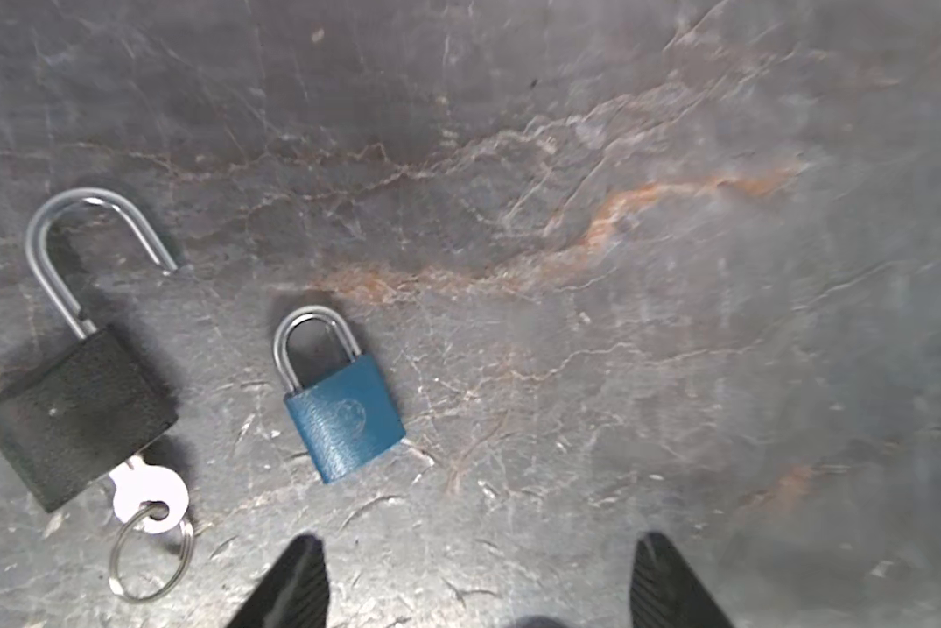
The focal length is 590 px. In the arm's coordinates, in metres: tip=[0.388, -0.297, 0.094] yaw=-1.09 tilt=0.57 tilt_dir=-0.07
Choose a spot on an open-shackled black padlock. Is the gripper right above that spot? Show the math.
Open-shackled black padlock: pixel (76, 419)
Going straight down, the gripper lands at: (388, 441)
Error right in the picture ≈ -0.073 m
Error up in the picture ≈ 0.012 m
Picture right, in the arm's axes = (cos(yaw), sin(yaw)) = (cos(-1.09), sin(-1.09)) = (0.462, -0.887)
Picture up, in the arm's axes = (-sin(yaw), cos(yaw)) = (0.887, 0.462)
Move = error right × picture right + error up × picture up = -0.073 × (0.462, -0.887) + 0.012 × (0.887, 0.462) = (-0.023, 0.070) m
Goal = tip + move = (0.388, -0.297) + (-0.023, 0.070) = (0.365, -0.227) m
Distance to move = √((-0.023)² + 0.070²) = 0.074 m
Lined up (within 0.02 m)? 0.074 ≥ 0.02, so no
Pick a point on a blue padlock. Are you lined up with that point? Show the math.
Blue padlock: pixel (345, 415)
Going straight down, the gripper lands at: (388, 441)
Error right in the picture ≈ -0.011 m
Error up in the picture ≈ 0.008 m
Picture right, in the arm's axes = (cos(yaw), sin(yaw)) = (cos(-1.09), sin(-1.09)) = (0.462, -0.887)
Picture up, in the arm's axes = (-sin(yaw), cos(yaw)) = (0.887, 0.462)
Move = error right × picture right + error up × picture up = -0.011 × (0.462, -0.887) + 0.008 × (0.887, 0.462) = (0.002, 0.013) m
Goal = tip + move = (0.388, -0.297) + (0.002, 0.013) = (0.390, -0.284) m
Distance to move = √(0.002² + 0.013²) = 0.013 m
Lined up (within 0.02 m)? 0.013 < 0.02, so yes
